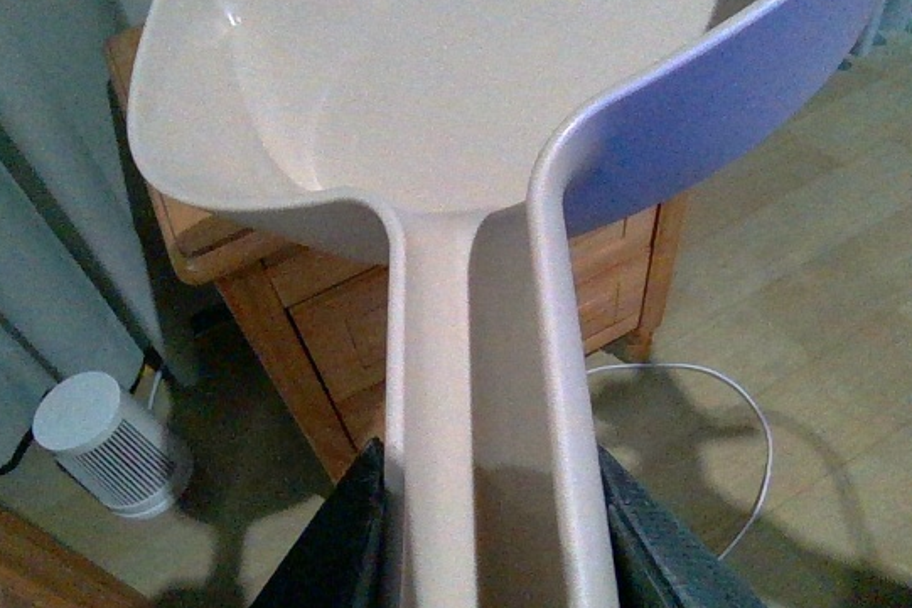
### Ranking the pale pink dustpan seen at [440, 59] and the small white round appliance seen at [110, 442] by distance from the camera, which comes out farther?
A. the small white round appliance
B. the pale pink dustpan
A. the small white round appliance

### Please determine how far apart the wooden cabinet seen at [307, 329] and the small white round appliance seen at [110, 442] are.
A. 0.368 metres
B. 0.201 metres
A. 0.368 metres

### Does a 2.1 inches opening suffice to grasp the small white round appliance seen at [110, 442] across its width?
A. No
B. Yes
A. No

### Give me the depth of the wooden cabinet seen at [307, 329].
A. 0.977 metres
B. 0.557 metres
B. 0.557 metres

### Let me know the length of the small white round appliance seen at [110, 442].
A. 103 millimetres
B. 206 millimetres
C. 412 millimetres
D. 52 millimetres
B. 206 millimetres

